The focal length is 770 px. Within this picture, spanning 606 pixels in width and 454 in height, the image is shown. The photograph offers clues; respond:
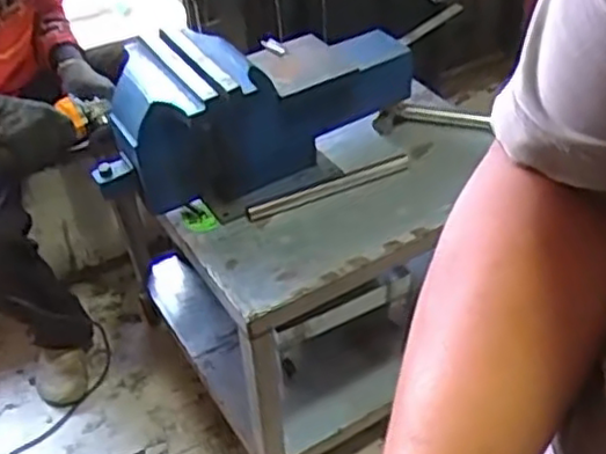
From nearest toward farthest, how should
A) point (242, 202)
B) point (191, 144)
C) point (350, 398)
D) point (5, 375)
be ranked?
1. point (191, 144)
2. point (242, 202)
3. point (350, 398)
4. point (5, 375)

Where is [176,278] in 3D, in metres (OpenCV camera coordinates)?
(-0.295, 0.120, 1.797)

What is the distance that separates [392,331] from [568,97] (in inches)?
48.23

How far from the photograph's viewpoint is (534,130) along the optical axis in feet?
1.230

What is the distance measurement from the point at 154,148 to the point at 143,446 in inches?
28.80

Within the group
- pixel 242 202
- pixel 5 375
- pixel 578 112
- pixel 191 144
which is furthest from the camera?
pixel 5 375

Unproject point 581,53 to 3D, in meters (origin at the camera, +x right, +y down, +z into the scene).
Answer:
(0.119, -0.074, 0.330)

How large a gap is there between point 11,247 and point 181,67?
506mm

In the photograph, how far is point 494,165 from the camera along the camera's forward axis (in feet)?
1.336

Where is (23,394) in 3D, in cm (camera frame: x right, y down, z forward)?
(-62.0, 37.2, 170.9)

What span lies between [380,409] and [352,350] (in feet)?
0.403

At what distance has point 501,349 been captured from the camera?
354 mm

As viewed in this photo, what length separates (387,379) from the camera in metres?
1.506

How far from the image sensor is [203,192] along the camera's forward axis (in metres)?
1.232

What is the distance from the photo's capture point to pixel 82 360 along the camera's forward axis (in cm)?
172.0

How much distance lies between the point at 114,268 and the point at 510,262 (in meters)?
1.722

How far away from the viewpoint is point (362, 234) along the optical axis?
1238 mm

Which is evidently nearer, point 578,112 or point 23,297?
point 578,112

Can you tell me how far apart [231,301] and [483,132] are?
0.568 metres

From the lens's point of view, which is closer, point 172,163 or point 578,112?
point 578,112

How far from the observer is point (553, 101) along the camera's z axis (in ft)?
1.171

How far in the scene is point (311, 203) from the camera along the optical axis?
1.281 metres
